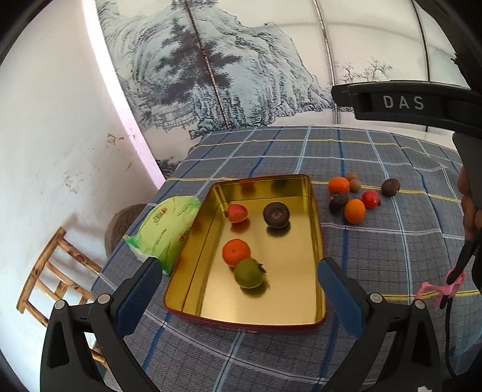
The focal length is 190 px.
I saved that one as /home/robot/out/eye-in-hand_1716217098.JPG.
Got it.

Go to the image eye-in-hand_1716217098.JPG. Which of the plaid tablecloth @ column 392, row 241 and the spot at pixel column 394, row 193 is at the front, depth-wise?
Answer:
The plaid tablecloth @ column 392, row 241
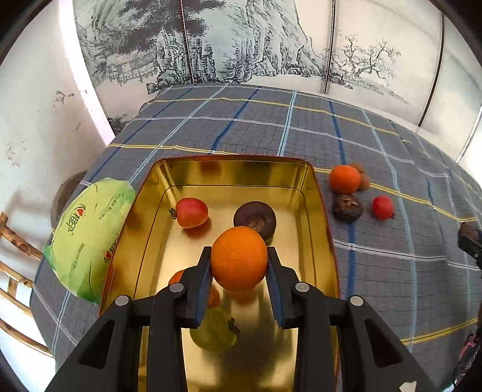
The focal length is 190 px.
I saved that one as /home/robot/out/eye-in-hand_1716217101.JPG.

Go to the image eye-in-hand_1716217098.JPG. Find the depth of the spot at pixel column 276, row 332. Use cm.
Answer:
15.7cm
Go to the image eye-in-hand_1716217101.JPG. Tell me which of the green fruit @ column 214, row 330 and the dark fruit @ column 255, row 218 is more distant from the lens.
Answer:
The dark fruit
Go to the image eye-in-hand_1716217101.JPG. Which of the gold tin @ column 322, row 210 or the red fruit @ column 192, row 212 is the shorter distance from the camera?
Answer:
The gold tin
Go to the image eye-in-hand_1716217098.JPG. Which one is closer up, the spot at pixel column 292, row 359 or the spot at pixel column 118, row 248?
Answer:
The spot at pixel column 292, row 359
